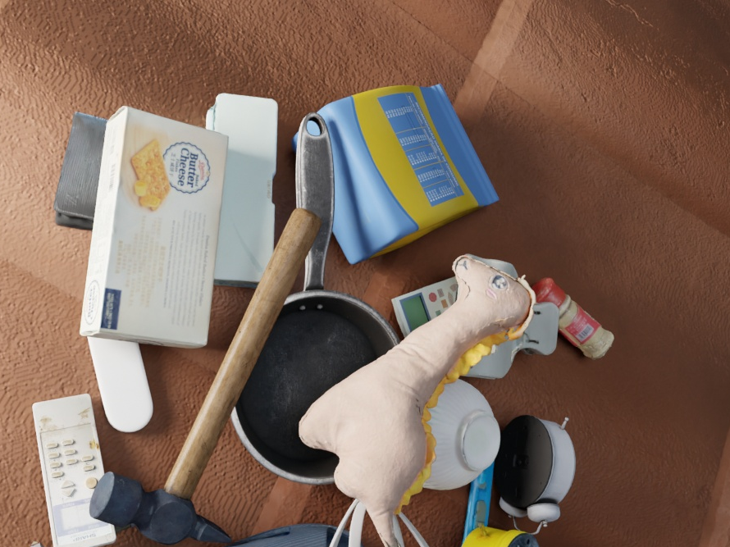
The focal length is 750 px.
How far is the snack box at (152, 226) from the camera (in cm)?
70.1
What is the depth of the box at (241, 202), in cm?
76.8
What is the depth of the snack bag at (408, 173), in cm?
81.6
